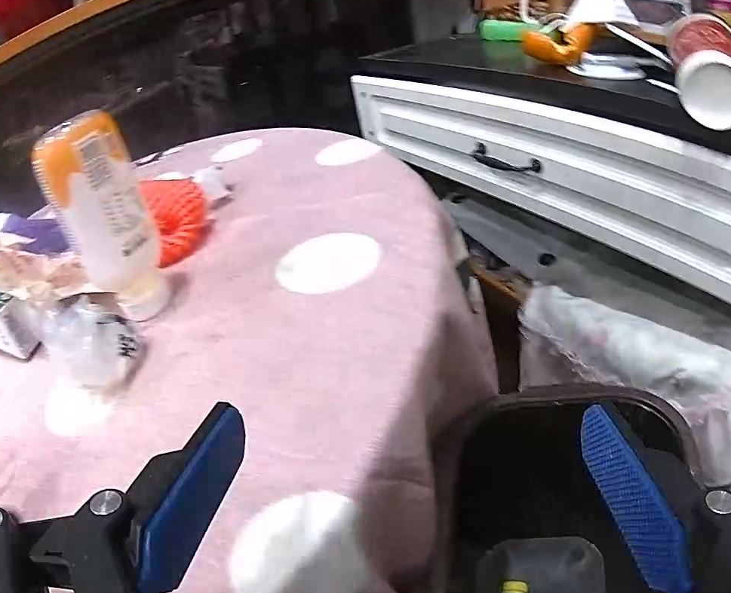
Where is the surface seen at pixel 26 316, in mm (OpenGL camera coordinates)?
(-269, -17, -294)

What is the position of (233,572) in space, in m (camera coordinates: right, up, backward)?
(-0.053, -0.105, -0.151)

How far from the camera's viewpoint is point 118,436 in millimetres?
218

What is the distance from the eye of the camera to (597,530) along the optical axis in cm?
46.9

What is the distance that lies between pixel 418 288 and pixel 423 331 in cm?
3.6

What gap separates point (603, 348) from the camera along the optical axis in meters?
0.52

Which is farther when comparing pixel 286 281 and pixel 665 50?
pixel 665 50

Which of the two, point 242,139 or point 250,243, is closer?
point 250,243

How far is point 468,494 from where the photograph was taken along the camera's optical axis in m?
0.45

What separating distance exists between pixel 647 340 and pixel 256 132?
0.58 metres

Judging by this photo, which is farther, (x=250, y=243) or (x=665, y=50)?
(x=665, y=50)

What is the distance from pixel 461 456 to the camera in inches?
14.06

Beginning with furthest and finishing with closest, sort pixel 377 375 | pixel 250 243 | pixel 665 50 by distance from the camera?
pixel 665 50, pixel 250 243, pixel 377 375

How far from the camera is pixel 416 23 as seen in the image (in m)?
1.18

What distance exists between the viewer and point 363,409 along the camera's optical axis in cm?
20.3

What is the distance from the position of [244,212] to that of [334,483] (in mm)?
288

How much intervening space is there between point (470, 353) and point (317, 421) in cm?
13.8

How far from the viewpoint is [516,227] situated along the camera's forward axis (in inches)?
30.47

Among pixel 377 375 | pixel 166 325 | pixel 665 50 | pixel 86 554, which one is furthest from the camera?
pixel 665 50

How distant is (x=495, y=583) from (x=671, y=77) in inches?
25.74

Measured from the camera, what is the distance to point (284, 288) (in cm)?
29.2

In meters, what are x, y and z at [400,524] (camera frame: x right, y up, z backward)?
(0.015, -0.113, -0.210)

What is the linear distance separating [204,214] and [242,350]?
0.17 m
